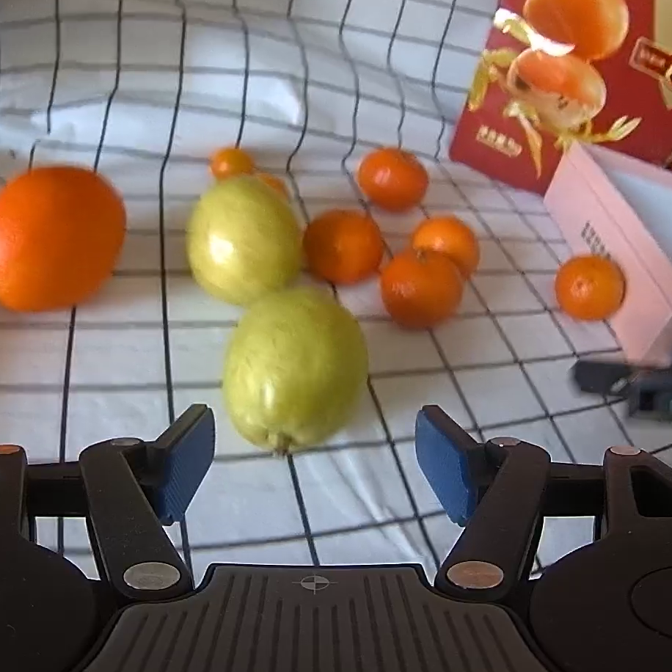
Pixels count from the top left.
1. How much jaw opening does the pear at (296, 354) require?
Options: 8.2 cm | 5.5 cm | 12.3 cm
5.5 cm
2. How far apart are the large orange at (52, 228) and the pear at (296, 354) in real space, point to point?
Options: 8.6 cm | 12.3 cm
12.3 cm
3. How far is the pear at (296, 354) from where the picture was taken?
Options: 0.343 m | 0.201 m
0.201 m
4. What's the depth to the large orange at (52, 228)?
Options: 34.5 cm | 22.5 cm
22.5 cm
